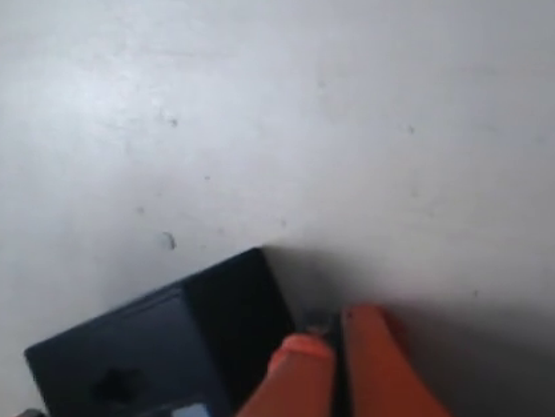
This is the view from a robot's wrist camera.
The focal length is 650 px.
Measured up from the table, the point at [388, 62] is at 0.000 metres.
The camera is 0.100 metres above the table.
